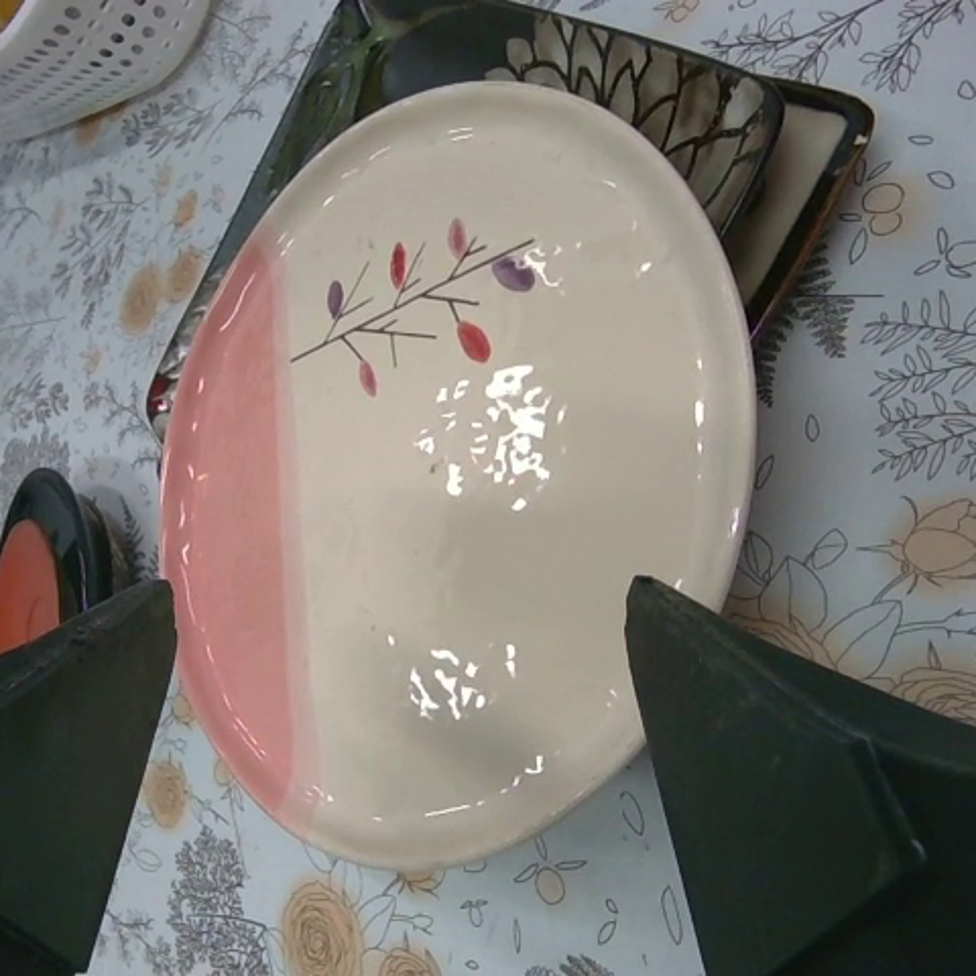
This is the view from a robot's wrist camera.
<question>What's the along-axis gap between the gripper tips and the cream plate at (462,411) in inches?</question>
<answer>2.7</answer>
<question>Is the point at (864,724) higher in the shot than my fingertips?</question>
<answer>no</answer>
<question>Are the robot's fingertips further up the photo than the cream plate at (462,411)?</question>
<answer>no</answer>
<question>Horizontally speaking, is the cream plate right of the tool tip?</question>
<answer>yes</answer>
